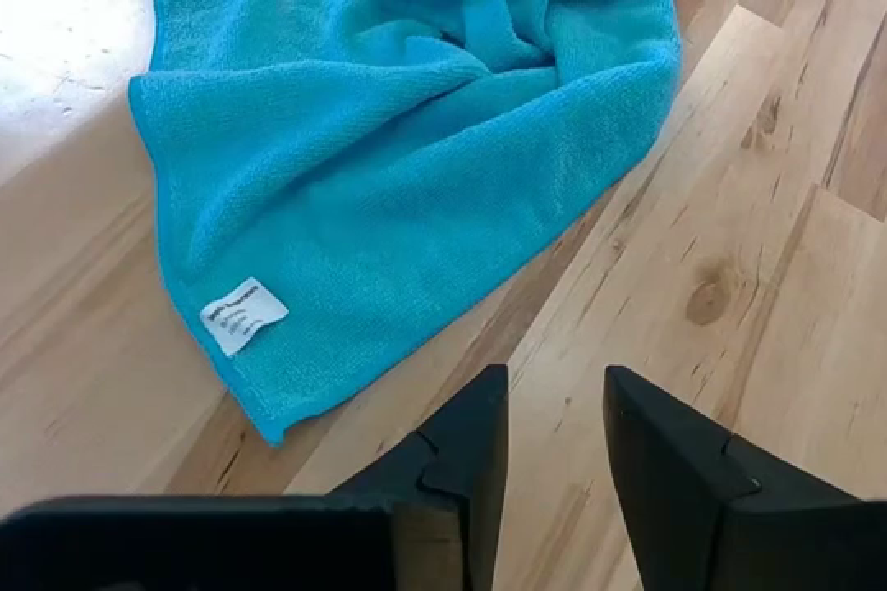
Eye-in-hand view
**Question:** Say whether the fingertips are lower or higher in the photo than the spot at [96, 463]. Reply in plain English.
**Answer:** In the photo, the fingertips appear higher than the spot at [96, 463].

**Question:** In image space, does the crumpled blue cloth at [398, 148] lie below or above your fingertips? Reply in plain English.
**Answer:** In the image, the crumpled blue cloth at [398, 148] is above the fingertips.

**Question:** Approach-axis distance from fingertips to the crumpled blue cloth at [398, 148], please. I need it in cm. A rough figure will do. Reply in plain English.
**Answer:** Depth-wise, along the approach, the crumpled blue cloth at [398, 148] lies in front of the fingers by 16 cm.

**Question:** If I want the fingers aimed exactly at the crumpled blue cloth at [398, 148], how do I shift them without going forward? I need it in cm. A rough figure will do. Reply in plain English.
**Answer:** For a straight-on approach to the crumpled blue cloth at [398, 148], shift the end effector 7 cm left and 4 cm up.

